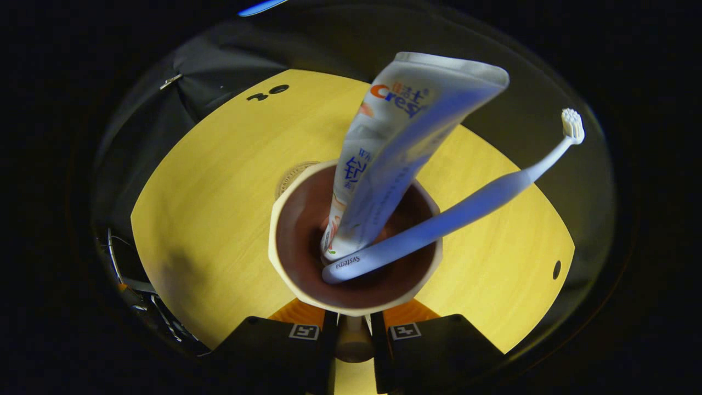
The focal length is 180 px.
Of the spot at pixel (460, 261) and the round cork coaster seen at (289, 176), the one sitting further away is the round cork coaster seen at (289, 176).
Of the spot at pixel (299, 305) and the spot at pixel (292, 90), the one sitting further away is the spot at pixel (292, 90).
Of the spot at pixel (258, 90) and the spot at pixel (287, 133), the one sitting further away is the spot at pixel (258, 90).
